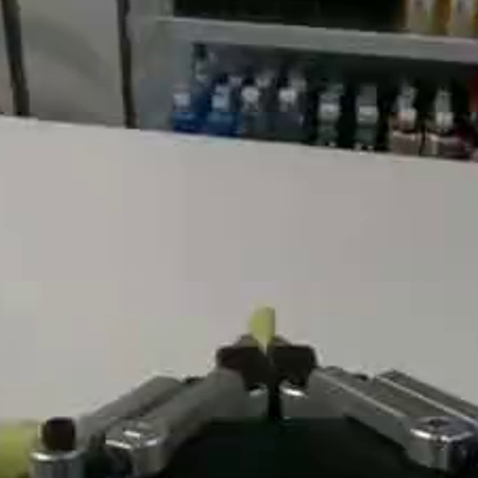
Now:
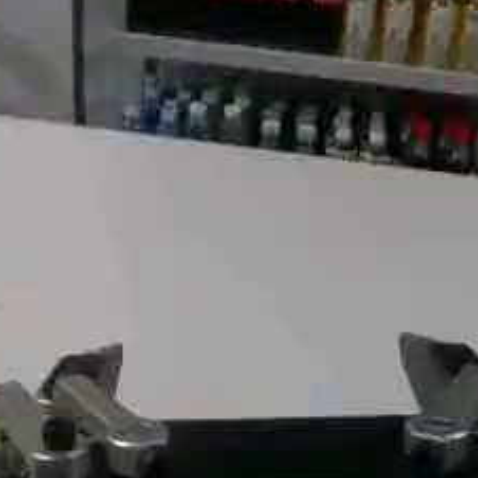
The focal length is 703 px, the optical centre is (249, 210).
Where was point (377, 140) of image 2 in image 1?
[444, 121]
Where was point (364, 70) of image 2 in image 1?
[429, 47]
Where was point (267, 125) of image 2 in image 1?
[324, 109]
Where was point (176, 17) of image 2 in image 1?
out of view
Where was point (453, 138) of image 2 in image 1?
out of view
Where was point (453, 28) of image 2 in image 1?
out of view
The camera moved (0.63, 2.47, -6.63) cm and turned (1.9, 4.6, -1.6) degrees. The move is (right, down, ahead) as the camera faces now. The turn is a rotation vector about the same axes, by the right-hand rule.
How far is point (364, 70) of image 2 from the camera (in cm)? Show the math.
In image 1: (429, 47)
Lens distortion: small
With the camera's turn undone = (429, 47) rotated by (-1.9, -4.6, 1.6) degrees = (373, 78)
Parallax in x = 373 - 364 = 9 px, too small to triangulate
Depth by eye ≈ 130.0 cm
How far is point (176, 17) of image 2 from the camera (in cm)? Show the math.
In image 1: out of view, so can't triangulate
Depth by eye ≈ 138.0 cm
